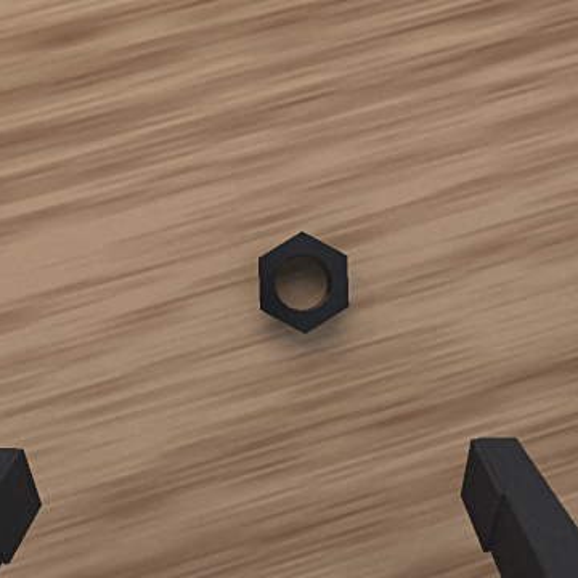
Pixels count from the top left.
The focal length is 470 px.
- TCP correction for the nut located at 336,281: Right 3.0 cm / up 0.3 cm.
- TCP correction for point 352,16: Right 4.1 cm / up 10.8 cm.
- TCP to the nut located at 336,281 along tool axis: 10.3 cm.
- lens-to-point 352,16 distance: 22.7 cm.
